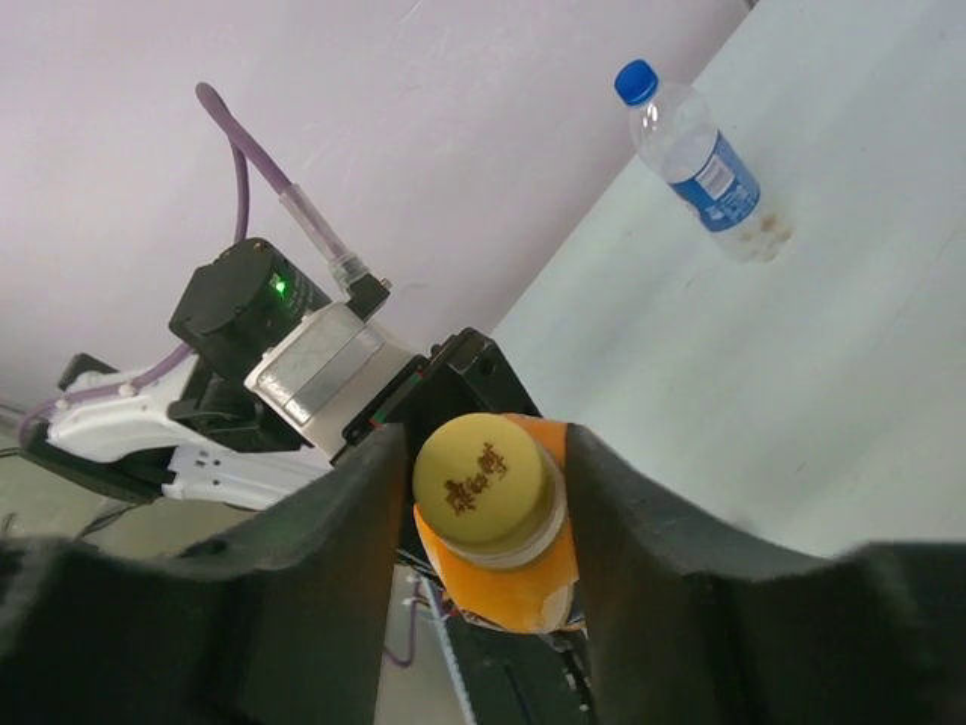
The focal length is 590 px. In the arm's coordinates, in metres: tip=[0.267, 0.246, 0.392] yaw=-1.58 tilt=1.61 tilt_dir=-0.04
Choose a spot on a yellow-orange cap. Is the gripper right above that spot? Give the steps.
Yellow-orange cap: pixel (480, 475)
Where the gripper would land: (928, 695)
Offset right in the image ≈ 0.007 m (as if seen from straight overhead; perspective puts the point's pixel left of the landing spot)
Offset up in the image ≈ -0.019 m (as if seen from straight overhead; perspective puts the point's pixel above the landing spot)
Image right, in the arm's axes = (cos(yaw), sin(yaw)) = (cos(-1.58), sin(-1.58)) = (-0.009, -1.000)
Image up, in the arm's axes = (-sin(yaw), cos(yaw)) = (1.000, -0.009)
Move = offset right × image right + offset up × image up = 0.007 × (-0.009, -1.000) + (-0.019) × (1.000, -0.009) = (-0.019, -0.007) m
Target = tip + move = (0.267, 0.246) + (-0.019, -0.007) = (0.248, 0.239) m
Distance to move = √((-0.019)² + (-0.007)²) = 0.02025 m
Lined up (within 0.02 m)? 0.02025 ≥ 0.02, so no
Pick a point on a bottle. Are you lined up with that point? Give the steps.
Bottle: pixel (679, 142)
Where the gripper would land: (928, 695)
Offset right in the image ≈ 0.034 m (as if seen from straight overhead; perspective puts the point's pixel left of the landing spot)
Offset up in the image ≈ 0.366 m
Image right, in the arm's axes = (cos(yaw), sin(yaw)) = (cos(-1.58), sin(-1.58)) = (-0.009, -1.000)
Image up, in the arm's axes = (-sin(yaw), cos(yaw)) = (1.000, -0.009)
Move = offset right × image right + offset up × image up = 0.034 × (-0.009, -1.000) + 0.366 × (1.000, -0.009) = (0.366, -0.037) m
Target = tip + move = (0.267, 0.246) + (0.366, -0.037) = (0.633, 0.209) m
Distance to move = √(0.366² + (-0.037)²) = 0.368 m
Lined up (within 0.02 m)? 0.368 ≥ 0.02, so no
